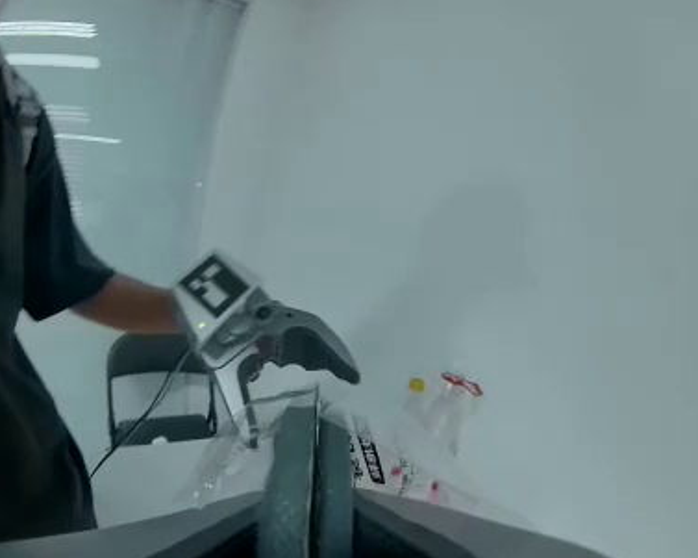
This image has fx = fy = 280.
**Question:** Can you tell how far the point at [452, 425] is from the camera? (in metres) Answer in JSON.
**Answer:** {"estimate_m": 0.437}

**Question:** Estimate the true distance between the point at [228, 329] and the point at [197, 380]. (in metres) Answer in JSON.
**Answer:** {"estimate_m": 1.248}

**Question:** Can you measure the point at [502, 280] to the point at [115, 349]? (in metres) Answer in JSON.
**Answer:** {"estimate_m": 1.332}

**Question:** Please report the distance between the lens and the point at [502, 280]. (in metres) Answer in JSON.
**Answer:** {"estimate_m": 0.437}

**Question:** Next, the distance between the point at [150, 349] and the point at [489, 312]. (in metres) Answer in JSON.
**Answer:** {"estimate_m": 1.238}

